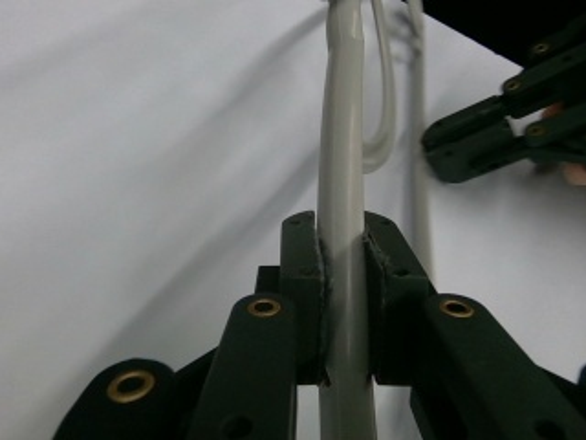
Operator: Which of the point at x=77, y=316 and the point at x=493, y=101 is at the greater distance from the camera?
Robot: the point at x=493, y=101
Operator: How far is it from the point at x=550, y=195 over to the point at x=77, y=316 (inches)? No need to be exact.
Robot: 10in
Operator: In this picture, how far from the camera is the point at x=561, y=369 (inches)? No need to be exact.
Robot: 7in
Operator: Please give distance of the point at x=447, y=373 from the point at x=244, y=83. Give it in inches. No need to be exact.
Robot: 8in
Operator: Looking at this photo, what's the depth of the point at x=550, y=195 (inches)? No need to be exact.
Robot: 9in
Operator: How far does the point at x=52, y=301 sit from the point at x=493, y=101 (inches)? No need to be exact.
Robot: 8in
